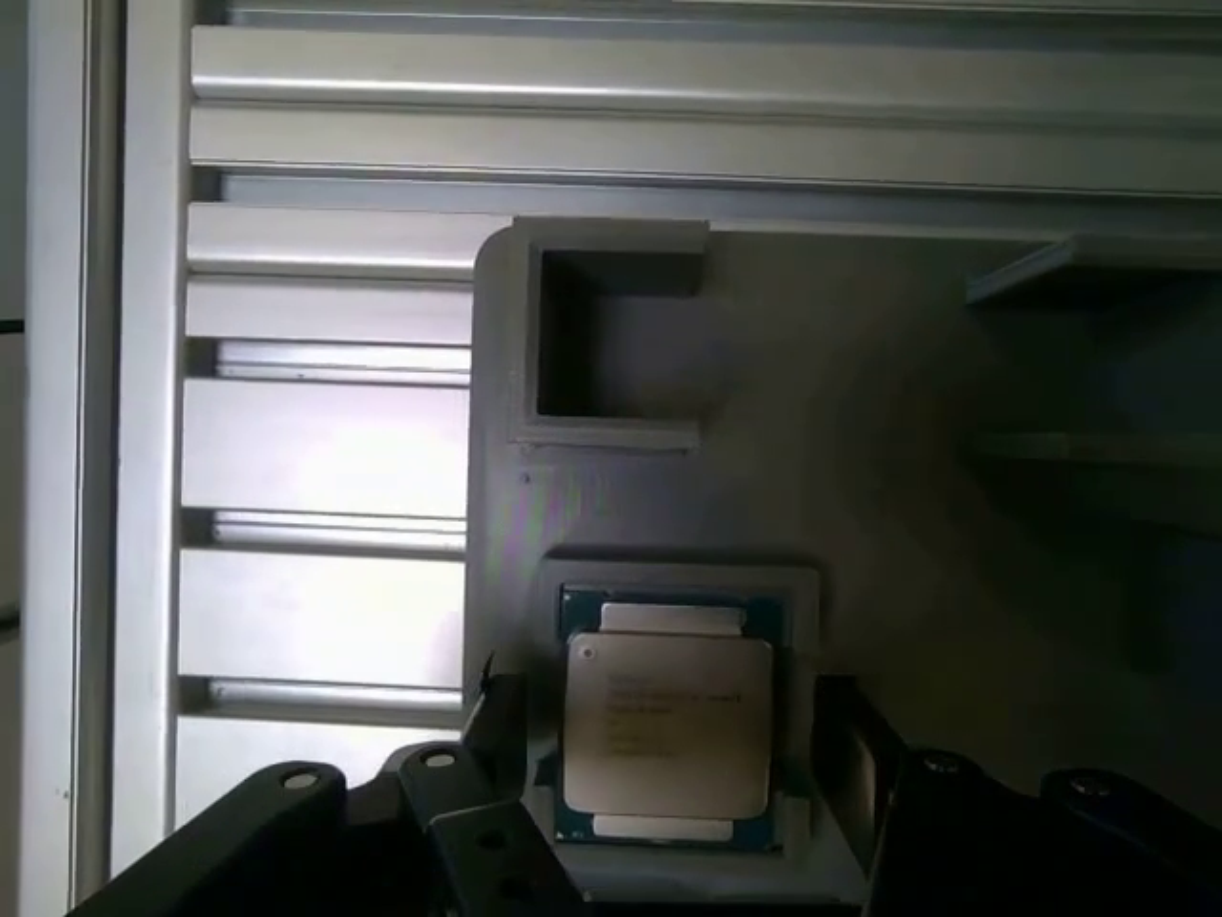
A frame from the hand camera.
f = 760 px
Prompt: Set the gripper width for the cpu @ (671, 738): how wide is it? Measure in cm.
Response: 4.2 cm.

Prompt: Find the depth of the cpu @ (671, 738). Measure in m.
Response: 0.152 m.

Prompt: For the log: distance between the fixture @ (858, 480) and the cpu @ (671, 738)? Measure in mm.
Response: 67 mm.

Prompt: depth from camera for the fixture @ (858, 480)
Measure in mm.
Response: 164 mm.

